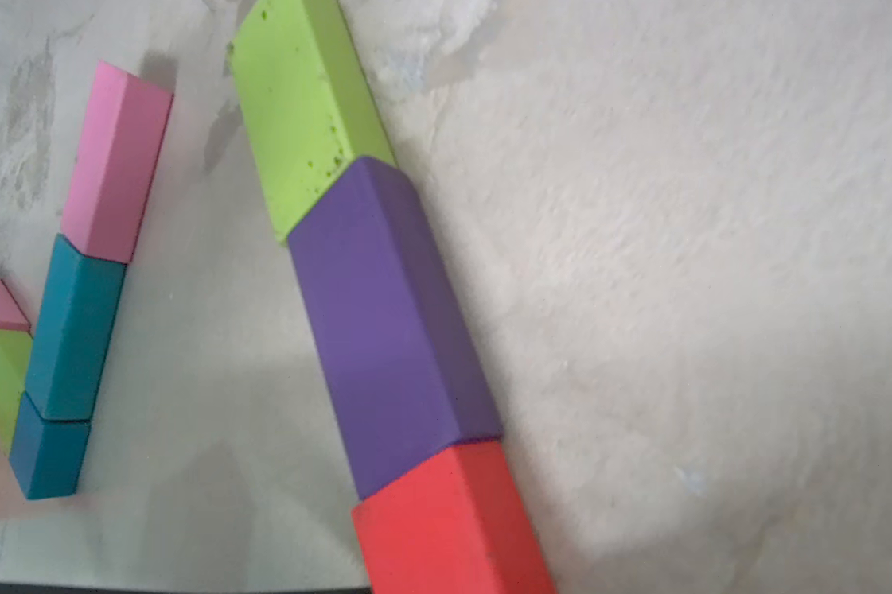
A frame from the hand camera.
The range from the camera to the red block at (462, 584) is 0.09 m.
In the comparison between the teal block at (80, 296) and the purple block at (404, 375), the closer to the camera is the purple block.
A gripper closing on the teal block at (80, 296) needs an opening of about 0.03 m.
